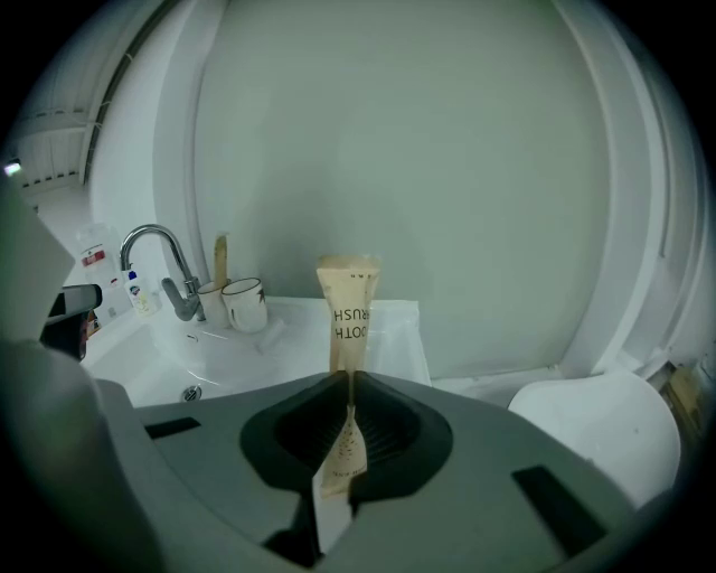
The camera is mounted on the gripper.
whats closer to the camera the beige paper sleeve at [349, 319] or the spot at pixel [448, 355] Should be the beige paper sleeve at [349, 319].
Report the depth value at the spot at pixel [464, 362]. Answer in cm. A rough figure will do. 50 cm.
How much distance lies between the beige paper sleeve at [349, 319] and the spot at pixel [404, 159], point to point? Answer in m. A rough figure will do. Best guess: 0.39 m.
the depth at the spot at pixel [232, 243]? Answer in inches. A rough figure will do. Looks like 19 in.
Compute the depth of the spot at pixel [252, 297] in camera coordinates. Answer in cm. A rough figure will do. 28 cm.
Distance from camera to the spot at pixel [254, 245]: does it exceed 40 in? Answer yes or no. no
